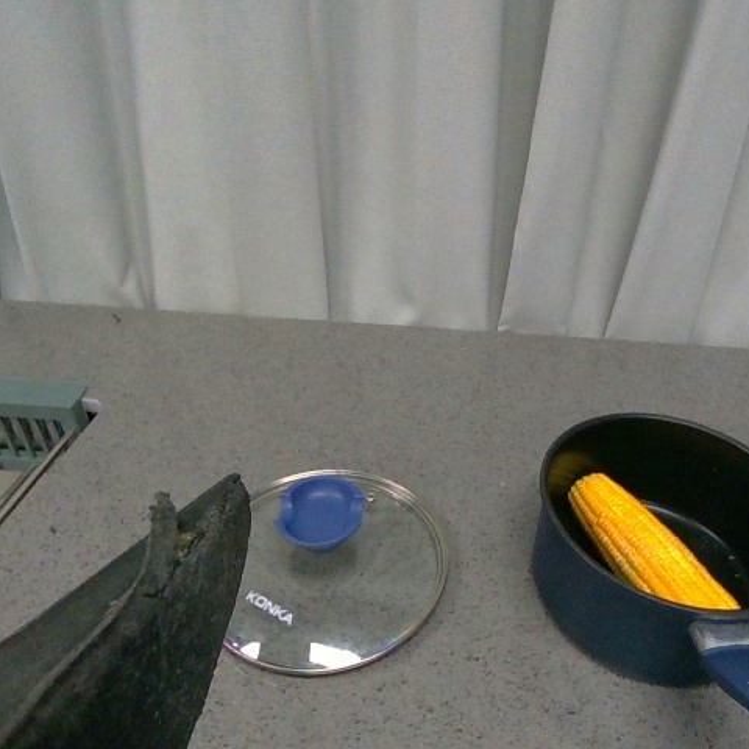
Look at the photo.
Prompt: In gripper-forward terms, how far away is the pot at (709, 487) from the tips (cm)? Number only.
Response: 27.4

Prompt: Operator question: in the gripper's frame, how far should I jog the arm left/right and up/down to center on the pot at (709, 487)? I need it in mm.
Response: right: 181 and down: 224

